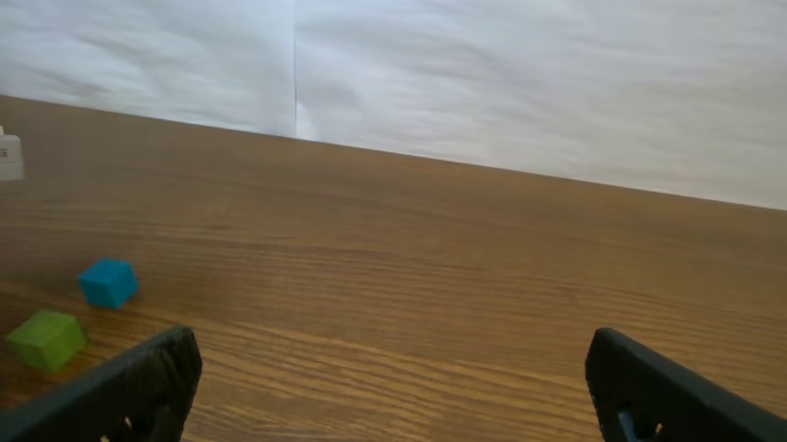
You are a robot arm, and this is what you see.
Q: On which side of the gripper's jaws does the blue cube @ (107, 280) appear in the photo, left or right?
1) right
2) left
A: 2) left
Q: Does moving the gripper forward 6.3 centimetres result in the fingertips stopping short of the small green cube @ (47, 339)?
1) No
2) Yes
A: 2) Yes
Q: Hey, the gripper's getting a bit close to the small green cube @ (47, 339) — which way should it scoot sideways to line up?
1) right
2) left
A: 2) left
